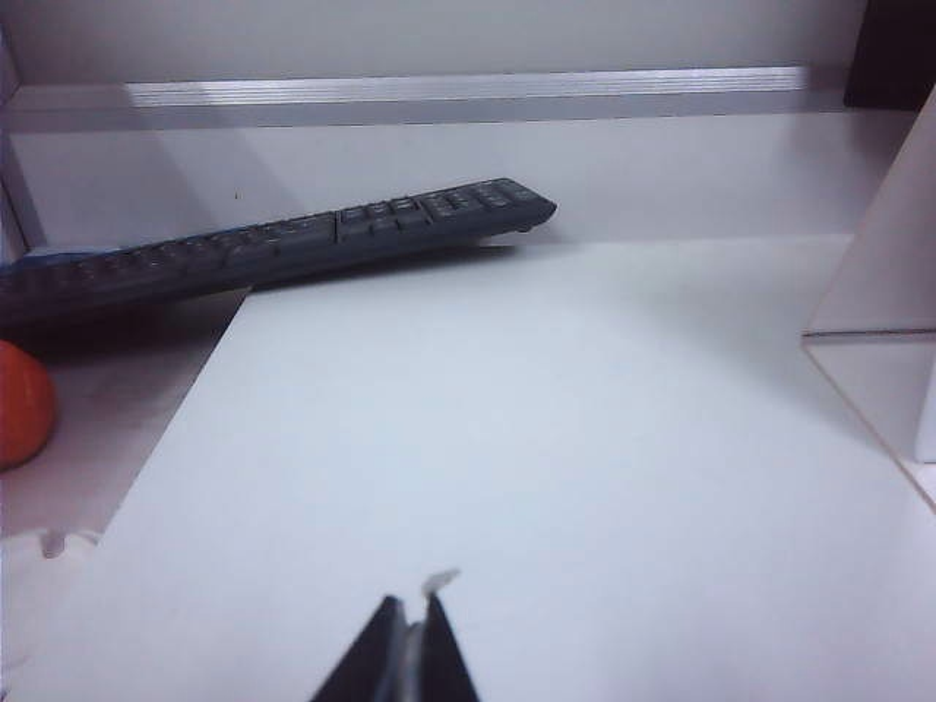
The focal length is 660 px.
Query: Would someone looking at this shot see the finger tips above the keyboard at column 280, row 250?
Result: No.
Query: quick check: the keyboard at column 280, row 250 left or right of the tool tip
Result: Left, I think.
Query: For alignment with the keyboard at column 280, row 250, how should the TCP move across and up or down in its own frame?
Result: Move the gripper 12.4 cm to the left and 7.2 cm down.
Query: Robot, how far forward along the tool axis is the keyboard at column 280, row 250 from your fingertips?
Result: About 34.4 cm, forward only.
